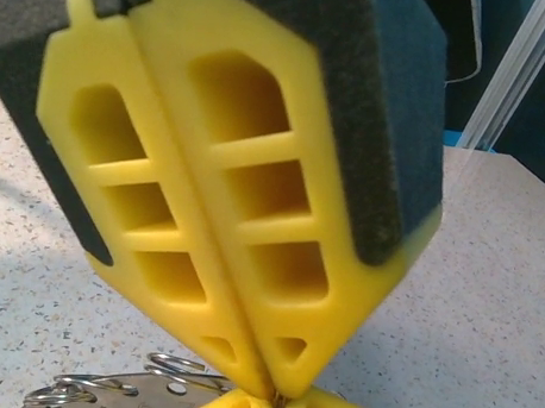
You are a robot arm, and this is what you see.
Which one's nearer, point 245,236 or point 41,287?
Point 245,236
For this image, is point 536,328 less than 30 inches away from the camera?
Yes
Which has the larger distance to the camera, point 104,69 or point 544,123?
Point 544,123
In this picture, how far from the camera is point 92,295?
11.1 inches
Estimate the distance from the camera to point 0,253.
11.4 inches
How far is point 92,295 from point 544,123?
26.3 inches
